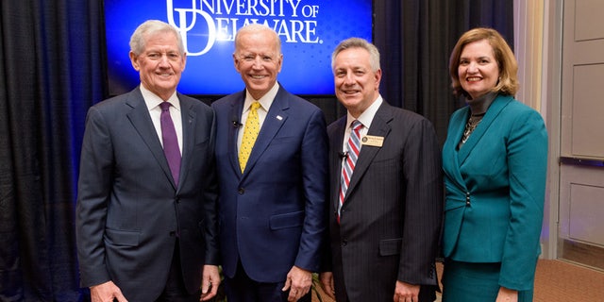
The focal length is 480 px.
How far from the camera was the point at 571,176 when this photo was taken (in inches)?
179

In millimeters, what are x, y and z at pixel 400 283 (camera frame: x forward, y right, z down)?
(1778, 368, 495)

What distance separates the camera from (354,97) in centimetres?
188

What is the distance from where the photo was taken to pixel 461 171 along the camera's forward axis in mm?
1774

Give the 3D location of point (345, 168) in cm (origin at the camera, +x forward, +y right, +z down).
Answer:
(190, 17, 7)

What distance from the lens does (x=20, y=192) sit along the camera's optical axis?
10.9 feet

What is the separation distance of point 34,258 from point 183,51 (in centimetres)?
238

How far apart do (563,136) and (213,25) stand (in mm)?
3406

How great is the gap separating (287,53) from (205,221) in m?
2.11

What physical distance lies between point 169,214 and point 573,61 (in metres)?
4.14

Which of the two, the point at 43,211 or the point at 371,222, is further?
the point at 43,211

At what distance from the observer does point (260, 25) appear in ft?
6.32

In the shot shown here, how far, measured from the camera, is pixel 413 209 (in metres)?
1.76

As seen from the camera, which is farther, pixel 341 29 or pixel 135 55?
pixel 341 29

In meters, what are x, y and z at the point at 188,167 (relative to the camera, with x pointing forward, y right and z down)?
(1.81, -0.43, 0.06)

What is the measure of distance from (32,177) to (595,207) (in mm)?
4704

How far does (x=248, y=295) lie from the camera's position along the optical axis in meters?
1.95

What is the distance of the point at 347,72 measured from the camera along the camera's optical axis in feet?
6.21

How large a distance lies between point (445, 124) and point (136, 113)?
10.5ft

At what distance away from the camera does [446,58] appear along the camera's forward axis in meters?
4.34
